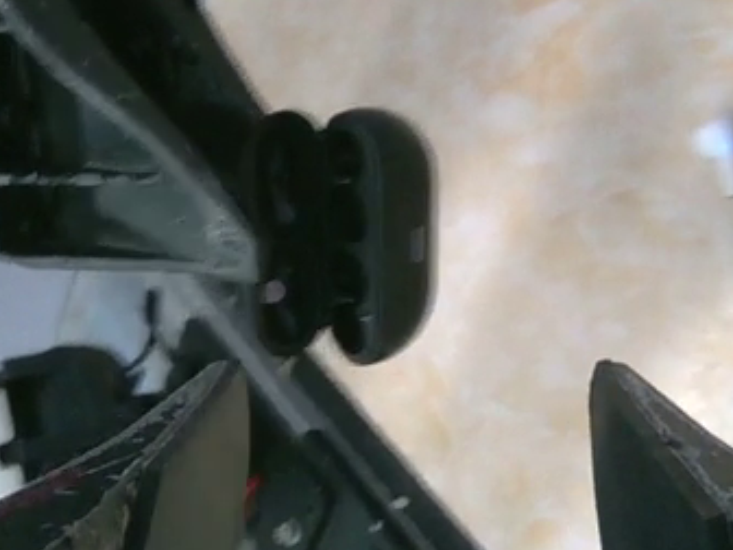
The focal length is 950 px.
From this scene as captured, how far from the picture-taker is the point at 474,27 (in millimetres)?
477

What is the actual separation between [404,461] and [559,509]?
10.6 cm

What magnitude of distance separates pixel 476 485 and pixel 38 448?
22.6 cm

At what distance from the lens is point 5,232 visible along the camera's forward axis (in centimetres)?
26.0

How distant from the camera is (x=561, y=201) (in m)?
0.424

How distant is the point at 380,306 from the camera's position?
237 mm

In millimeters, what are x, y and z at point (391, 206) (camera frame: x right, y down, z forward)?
(7, -17, 230)

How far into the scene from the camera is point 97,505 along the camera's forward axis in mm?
90

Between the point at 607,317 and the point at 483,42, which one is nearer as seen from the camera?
the point at 607,317

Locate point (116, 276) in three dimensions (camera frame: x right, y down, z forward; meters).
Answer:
(-0.201, 0.000, 0.787)

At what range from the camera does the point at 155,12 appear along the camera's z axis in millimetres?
268

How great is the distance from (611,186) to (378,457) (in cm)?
20.4

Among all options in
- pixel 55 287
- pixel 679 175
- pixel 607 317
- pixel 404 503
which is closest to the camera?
pixel 679 175

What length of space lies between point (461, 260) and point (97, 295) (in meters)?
0.441

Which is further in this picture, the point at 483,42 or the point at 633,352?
the point at 483,42

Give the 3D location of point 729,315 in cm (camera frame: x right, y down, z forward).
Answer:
(14.0, 1.6, 35.2)

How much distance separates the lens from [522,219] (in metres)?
0.441

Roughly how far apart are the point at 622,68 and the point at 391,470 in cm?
24.1

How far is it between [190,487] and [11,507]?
0.075 ft

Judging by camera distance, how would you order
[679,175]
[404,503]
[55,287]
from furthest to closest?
[55,287]
[404,503]
[679,175]

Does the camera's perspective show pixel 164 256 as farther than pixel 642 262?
No

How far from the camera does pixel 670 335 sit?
373 mm

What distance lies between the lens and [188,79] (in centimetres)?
26.8
